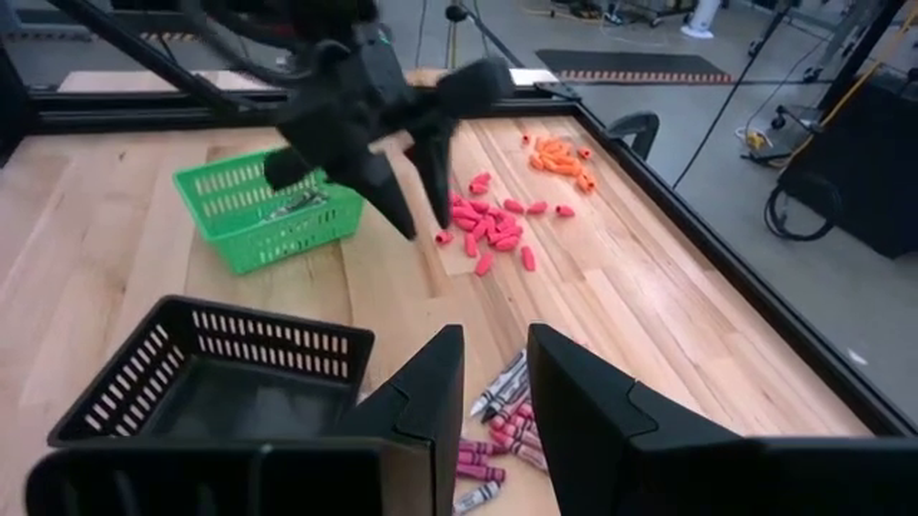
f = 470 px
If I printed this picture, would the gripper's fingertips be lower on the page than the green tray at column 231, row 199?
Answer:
Yes.
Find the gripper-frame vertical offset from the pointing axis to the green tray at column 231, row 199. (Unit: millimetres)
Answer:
The up/down offset of the green tray at column 231, row 199 from the tool axis, in the gripper frame, is 50 mm down.
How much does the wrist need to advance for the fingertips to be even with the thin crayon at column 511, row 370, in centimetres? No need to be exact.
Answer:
Along the tool axis, the thin crayon at column 511, row 370 sits beyond the tool tip by 22 cm.
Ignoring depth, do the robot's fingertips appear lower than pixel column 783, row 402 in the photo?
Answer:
No.
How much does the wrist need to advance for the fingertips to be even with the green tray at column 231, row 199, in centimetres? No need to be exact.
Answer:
Along the tool axis, the green tray at column 231, row 199 sits beyond the tool tip by 36 cm.
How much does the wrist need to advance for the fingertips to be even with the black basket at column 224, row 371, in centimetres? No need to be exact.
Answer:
Along the tool axis, the black basket at column 224, row 371 sits beyond the tool tip by 20 cm.
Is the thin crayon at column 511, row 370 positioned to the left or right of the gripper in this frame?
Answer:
With the gripper as reference, the thin crayon at column 511, row 370 sits to the right.
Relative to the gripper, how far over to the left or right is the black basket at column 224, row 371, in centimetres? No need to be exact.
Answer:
Measured left/right from the fingertips, the black basket at column 224, row 371 sits 19 cm left.
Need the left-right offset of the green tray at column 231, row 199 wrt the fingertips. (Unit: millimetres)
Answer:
Compared with the fingertips, the green tray at column 231, row 199 sits off to the side by 240 mm left.
